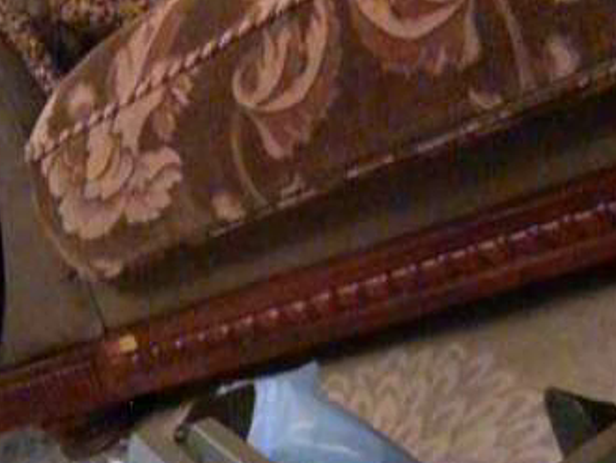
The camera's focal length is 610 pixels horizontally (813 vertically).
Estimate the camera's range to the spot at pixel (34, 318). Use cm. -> Somewhere near 97.3 cm.
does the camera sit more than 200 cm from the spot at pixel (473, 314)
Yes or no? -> No.
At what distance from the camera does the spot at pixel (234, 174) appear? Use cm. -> Estimated at 71.5 cm.
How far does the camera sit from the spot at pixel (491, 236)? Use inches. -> 29.5 in or so.
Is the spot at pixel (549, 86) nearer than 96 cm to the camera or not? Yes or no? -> Yes.
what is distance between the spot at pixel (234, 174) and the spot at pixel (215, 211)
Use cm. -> approx 4.7 cm
